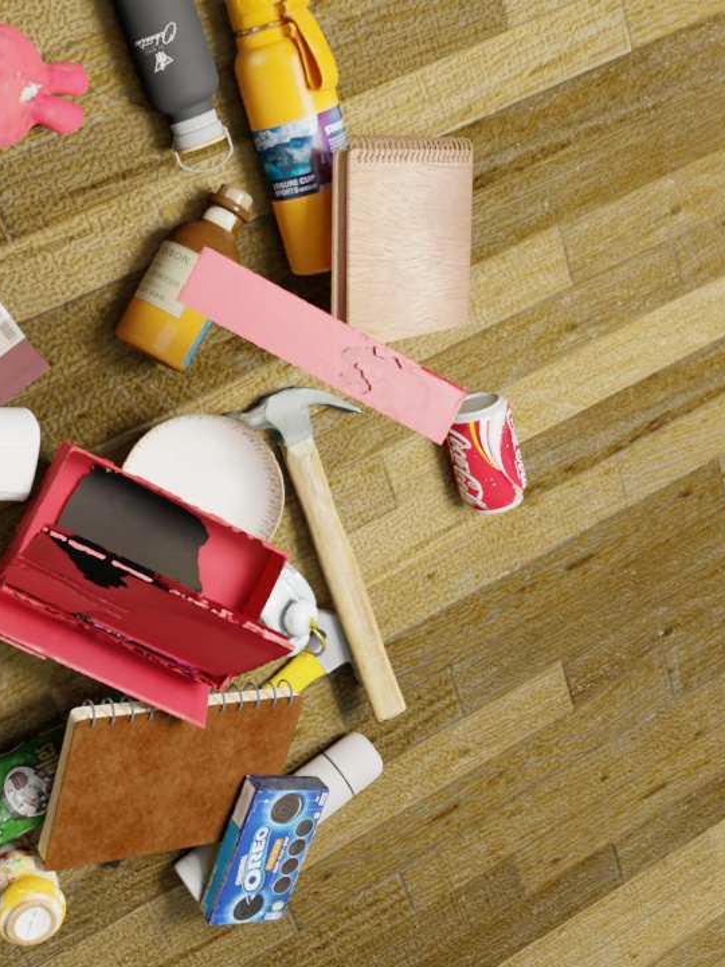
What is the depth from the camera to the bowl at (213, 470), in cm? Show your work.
Opposite edges: (136, 441), (283, 514)
Physical size across the view: about 14.1 cm
Size in pixels = sqrt((283 - 136)^2 + (514 - 441)^2) = 164 px
Focal length: about 1230 px
Distance from the camera = focal length * physical size / size in pixels = 1230 * 14.1 / 164 = 105.8 cm
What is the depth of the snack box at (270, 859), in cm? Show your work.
Opposite edges: (290, 775), (235, 924)
Physical size across the view: about 14.7 cm
Size in pixels = sqrt((290 - 235)^2 + (924 - 775)^2) = 159 px
Distance from the camera = focal length * physical size / size in pixels = 1230 * 14.7 / 159 = 113.7 cm
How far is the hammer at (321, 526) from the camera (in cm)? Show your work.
Opposite edges: (260, 401), (405, 706)
Physical size across the view: about 31.2 cm
Size in pixels = sqrt((405 - 260)^2 + (706 - 401)^2) = 338 px
Distance from the camera = focal length * physical size / size in pixels = 1230 * 31.2 / 338 = 113.5 cm
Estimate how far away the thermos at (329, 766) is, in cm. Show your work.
Opposite edges: (187, 888), (375, 747)
Physical size across the view: about 22.8 cm
Size in pixels = sqrt((375 - 187)^2 + (888 - 747)^2) = 235 px
Distance from the camera = focal length * physical size / size in pixels = 1230 * 22.8 / 235 = 119.3 cm
